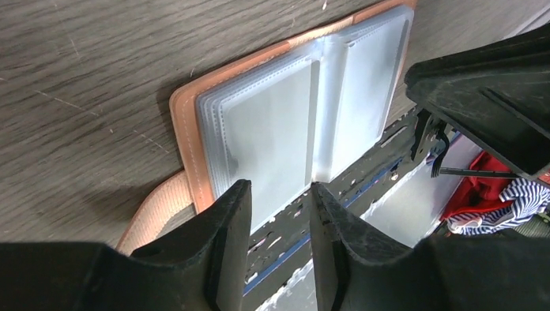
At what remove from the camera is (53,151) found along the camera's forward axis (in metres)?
0.106

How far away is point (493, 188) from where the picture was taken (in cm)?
67.9

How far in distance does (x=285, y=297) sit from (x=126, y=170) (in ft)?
0.803

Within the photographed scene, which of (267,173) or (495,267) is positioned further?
(267,173)

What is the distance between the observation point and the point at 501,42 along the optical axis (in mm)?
179

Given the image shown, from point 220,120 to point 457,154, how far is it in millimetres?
508

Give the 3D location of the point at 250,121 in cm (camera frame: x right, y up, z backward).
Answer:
(-1.0, 1.4, -14.0)

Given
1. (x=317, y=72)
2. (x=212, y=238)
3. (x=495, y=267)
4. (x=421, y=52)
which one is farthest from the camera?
(x=421, y=52)

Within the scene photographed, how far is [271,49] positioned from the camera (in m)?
0.140

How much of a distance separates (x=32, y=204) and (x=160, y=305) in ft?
0.277

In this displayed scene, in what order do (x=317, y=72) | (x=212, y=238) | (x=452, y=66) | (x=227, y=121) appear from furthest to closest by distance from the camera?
1. (x=452, y=66)
2. (x=317, y=72)
3. (x=227, y=121)
4. (x=212, y=238)

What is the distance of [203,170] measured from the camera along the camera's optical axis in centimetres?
14.8

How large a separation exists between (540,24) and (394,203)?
33.1 centimetres

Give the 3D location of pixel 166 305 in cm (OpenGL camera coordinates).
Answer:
(-1.7, -2.4, -5.5)

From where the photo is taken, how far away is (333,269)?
0.076m

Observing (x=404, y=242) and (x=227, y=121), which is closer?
(x=227, y=121)

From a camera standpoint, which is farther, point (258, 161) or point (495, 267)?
point (258, 161)

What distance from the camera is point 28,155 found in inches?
4.01

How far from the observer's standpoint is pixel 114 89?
0.108m

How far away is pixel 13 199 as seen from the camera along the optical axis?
106mm

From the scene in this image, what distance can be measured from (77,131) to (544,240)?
0.117 metres

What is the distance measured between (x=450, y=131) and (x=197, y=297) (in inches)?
15.65

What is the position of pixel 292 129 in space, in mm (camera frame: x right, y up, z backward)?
(9, 13, -166)
